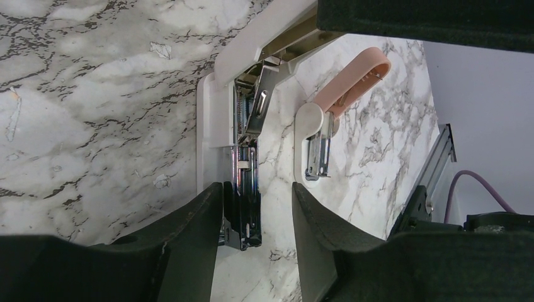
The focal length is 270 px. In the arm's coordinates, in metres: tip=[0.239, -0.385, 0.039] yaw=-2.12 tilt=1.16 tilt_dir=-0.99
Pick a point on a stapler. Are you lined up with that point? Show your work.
Stapler: at (366, 70)
Where the gripper would land, going straight down: (256, 188)
Error right in the image ≈ 0.067 m
Error up in the image ≈ 0.077 m
Image right, in the arm's axes = (cos(yaw), sin(yaw)) = (cos(-2.12), sin(-2.12)) = (-0.522, -0.853)
Image up, in the arm's axes = (-sin(yaw), cos(yaw)) = (0.853, -0.522)
Move = error right · image right + error up · image up = 0.067 · (-0.522, -0.853) + 0.077 · (0.853, -0.522) = (0.031, -0.097) m
New position = tip + move = (0.239, -0.385) + (0.031, -0.097) = (0.270, -0.482) m
Length of the move = √(0.031² + (-0.097)²) = 0.102 m
Lined up (within 0.02 m)? 0.102 ≥ 0.02, so no
